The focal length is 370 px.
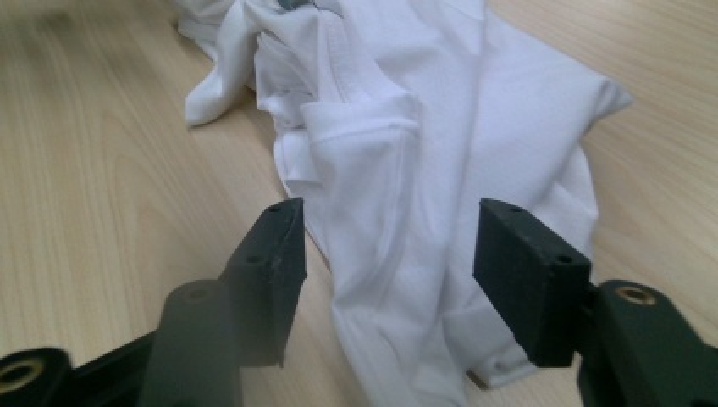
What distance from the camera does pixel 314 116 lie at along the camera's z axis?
0.139 meters

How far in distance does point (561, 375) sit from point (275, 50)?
0.564 ft

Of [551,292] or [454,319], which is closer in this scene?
[551,292]

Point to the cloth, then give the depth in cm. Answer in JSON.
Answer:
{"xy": [398, 211], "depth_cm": 12.2}

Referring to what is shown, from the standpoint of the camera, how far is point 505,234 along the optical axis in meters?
0.081

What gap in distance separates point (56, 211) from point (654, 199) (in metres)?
0.278

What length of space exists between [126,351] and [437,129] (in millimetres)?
117

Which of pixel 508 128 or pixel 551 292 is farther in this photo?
pixel 508 128

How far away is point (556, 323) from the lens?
0.069 meters

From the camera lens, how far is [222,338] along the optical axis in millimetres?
55

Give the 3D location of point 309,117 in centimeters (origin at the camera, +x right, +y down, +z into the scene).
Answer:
(-1.9, -3.3, 14.2)

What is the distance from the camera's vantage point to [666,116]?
0.624 ft

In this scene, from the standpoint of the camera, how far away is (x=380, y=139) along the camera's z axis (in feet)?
0.418

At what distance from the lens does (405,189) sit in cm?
12.4

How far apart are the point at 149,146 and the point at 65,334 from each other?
0.098 m

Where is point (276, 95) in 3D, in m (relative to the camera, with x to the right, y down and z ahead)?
(-0.039, -0.052, 0.177)

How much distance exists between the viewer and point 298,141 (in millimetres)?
165

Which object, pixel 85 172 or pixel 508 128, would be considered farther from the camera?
pixel 85 172
